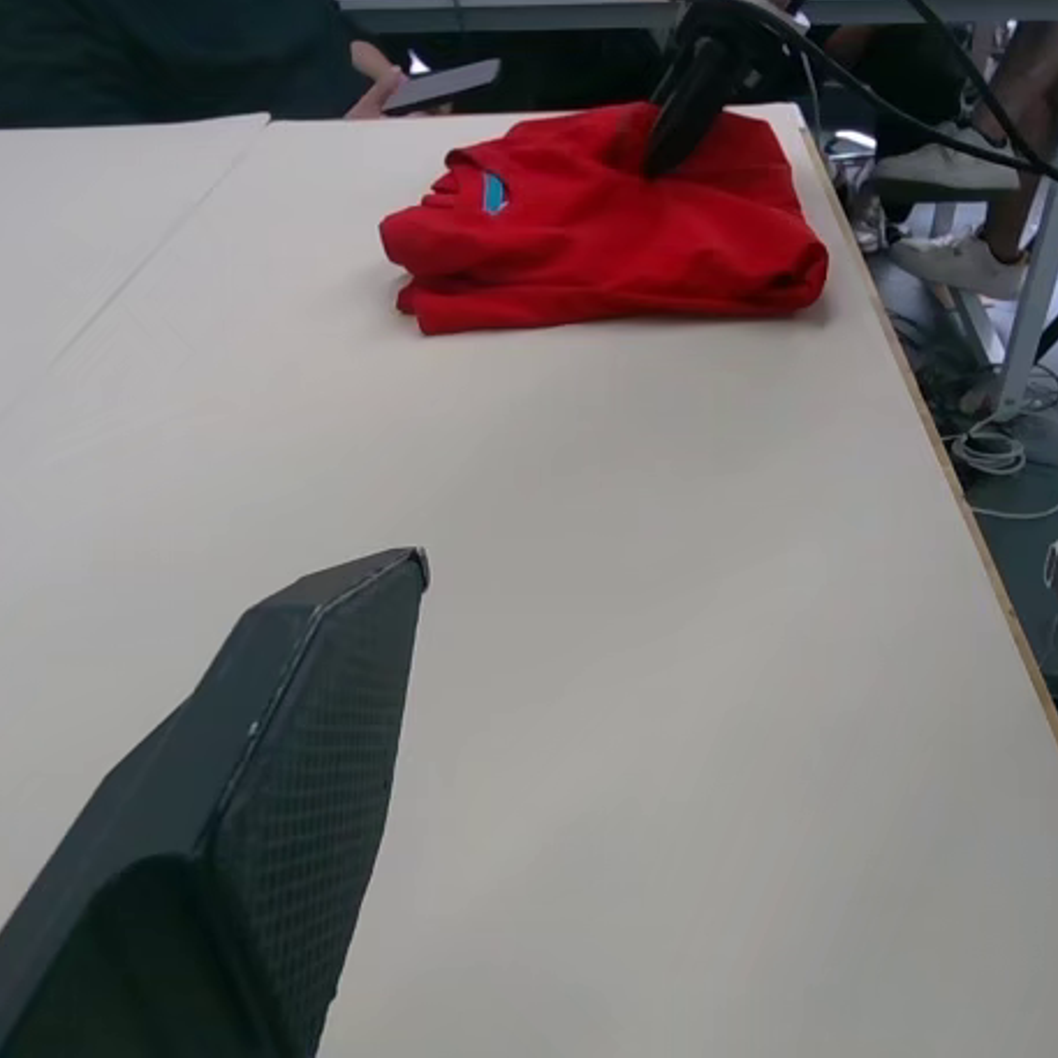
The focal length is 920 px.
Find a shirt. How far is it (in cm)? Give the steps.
Position in the image: (591, 214)
Edges: (380, 225), (800, 204)
Size in the image = √((800 − 380)² + (225 − 204)²) = 421 px
Physical size ≈ 21.2 cm
Depth = focal length × physical size / size in the image = 920 × 21.2 / 421 = 46.3 cm
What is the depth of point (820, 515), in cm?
31.7
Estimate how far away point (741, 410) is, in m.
0.365
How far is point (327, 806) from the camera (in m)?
0.071
